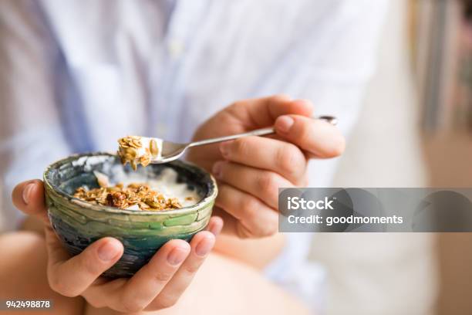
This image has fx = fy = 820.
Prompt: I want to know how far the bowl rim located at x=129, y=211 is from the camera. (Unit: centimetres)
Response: 48.5 centimetres

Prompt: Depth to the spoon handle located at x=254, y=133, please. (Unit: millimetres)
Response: 598 millimetres

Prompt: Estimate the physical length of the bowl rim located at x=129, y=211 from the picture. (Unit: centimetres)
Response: 10.7 centimetres

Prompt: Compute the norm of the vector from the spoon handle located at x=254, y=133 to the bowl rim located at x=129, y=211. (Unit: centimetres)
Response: 14.6 centimetres

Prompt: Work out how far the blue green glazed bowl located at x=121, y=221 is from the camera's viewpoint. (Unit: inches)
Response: 19.1 inches

